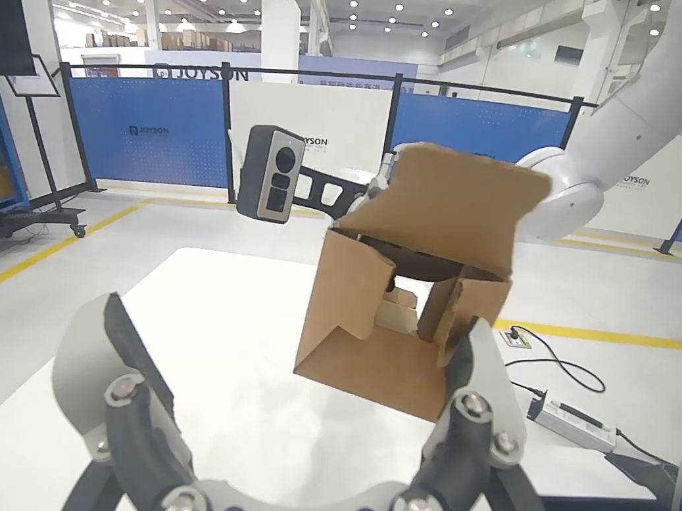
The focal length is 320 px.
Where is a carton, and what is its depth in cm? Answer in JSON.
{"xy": [451, 206], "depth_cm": 9.2}
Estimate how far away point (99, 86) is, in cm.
272.3
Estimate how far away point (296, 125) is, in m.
2.705
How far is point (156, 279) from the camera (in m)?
0.630
